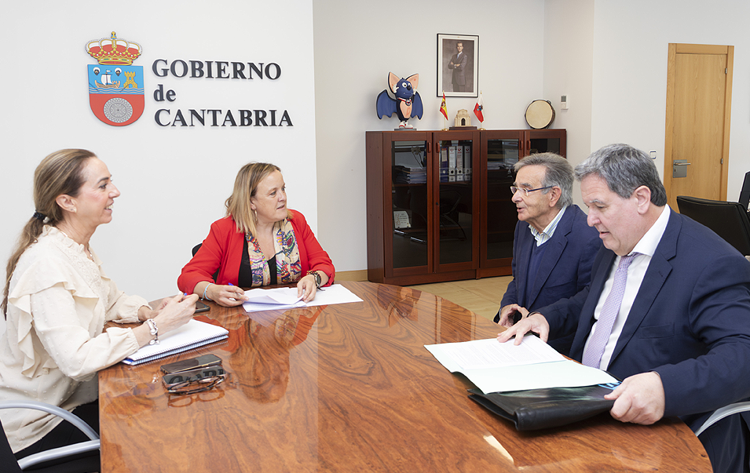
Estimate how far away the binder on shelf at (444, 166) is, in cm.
583.6
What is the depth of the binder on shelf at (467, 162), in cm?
594.5
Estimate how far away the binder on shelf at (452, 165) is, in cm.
587.9
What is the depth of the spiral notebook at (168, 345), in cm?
179.5
